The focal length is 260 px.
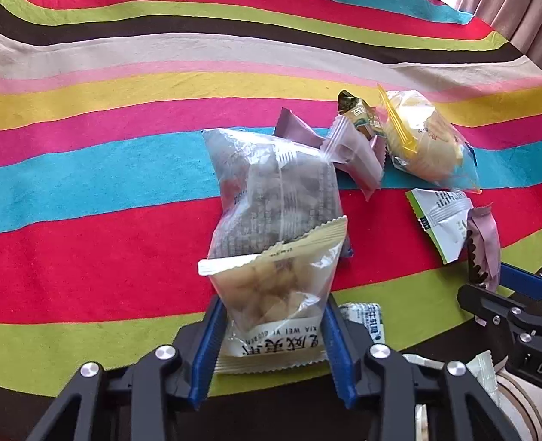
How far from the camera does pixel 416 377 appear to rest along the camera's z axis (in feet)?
0.206

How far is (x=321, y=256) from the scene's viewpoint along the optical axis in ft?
0.343

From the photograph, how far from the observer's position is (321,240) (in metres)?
0.106

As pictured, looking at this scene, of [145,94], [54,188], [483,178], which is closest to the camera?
[54,188]

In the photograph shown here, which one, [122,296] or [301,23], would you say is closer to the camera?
[122,296]

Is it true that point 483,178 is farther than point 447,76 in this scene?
No

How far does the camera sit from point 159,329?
0.115 meters

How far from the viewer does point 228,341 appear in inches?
4.16

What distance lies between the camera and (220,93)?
8.45 inches

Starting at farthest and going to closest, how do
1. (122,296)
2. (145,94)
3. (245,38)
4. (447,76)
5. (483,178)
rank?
(447,76) > (245,38) > (483,178) > (145,94) > (122,296)

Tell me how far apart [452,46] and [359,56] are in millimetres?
228

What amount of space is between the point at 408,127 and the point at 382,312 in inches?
4.93

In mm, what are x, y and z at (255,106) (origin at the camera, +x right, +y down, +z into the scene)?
(-13, -98, 212)

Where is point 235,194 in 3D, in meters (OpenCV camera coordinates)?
(-0.017, -0.013, 0.129)

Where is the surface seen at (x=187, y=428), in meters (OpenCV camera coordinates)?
(-0.040, 0.097, 0.092)

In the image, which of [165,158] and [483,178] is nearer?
[165,158]

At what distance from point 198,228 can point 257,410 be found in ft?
0.335

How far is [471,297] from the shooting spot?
0.420ft

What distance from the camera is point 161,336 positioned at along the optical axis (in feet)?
0.372

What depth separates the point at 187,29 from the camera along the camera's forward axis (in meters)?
0.248

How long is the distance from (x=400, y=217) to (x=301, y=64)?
20.8 cm

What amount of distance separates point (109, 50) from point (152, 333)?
29.2 centimetres

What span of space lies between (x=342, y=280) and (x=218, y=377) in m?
0.085
